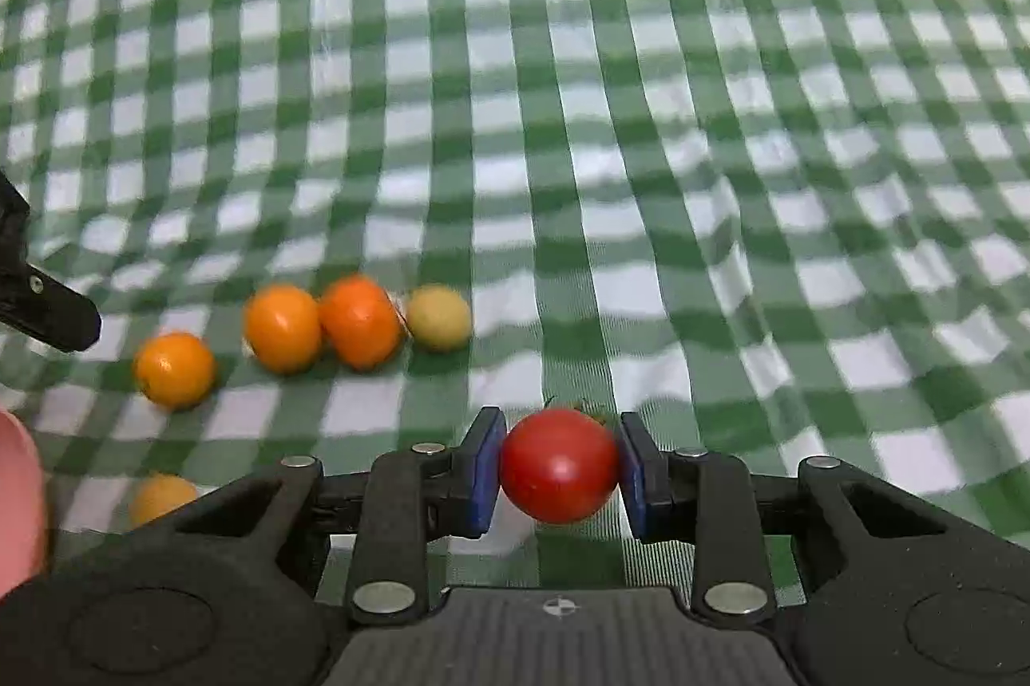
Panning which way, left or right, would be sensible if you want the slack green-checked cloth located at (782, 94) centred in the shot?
right
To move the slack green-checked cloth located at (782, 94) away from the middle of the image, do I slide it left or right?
right
